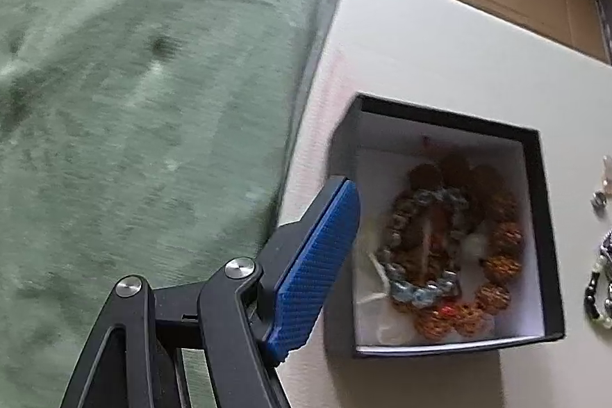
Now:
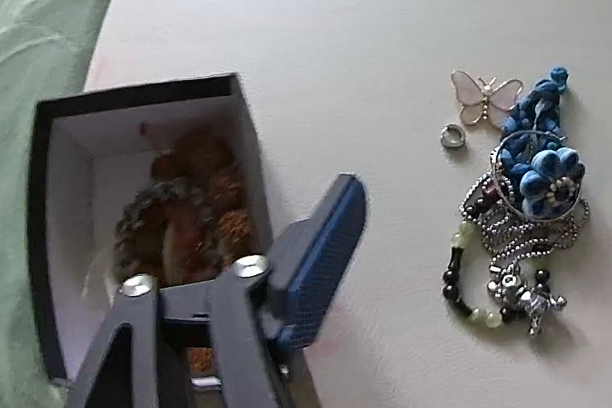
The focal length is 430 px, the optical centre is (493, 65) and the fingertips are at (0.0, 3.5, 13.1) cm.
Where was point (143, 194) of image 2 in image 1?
[421, 193]
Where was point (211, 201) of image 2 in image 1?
[483, 212]
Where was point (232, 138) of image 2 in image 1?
[500, 169]
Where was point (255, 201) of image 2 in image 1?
[531, 219]
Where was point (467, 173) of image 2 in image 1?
[603, 226]
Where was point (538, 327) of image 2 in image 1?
out of view
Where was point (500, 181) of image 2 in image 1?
out of view
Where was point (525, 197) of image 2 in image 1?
out of view
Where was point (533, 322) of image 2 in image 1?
out of view
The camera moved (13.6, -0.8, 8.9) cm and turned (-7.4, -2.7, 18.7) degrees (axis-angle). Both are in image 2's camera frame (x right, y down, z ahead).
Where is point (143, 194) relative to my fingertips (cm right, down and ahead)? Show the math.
Match in image 1: (421, 193)
Lens distortion: too large to triangulate
Depth by eye ≈ 12.9 cm
Right of the camera ≈ -14.7 cm
Down from the camera ≈ 5.4 cm
Offset = (right, down, depth) − fingertips = (-14.7, 5.4, 12.9) − (0.0, 3.5, 13.1) = (-14.7, 1.9, -0.2) cm
If I closed now, would that point be between the fingertips? no
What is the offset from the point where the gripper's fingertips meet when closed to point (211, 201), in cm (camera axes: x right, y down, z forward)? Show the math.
Match in image 1: (483, 212)
Lens distortion: too large to triangulate
Depth by eye ≈ 13.3 cm
Right of the camera ≈ -10.8 cm
Down from the camera ≈ 5.2 cm
Offset = (right, down, depth) − fingertips = (-10.8, 5.2, 13.3) − (0.0, 3.5, 13.1) = (-10.8, 1.7, 0.2) cm
If I closed now, would that point be between the fingertips? no
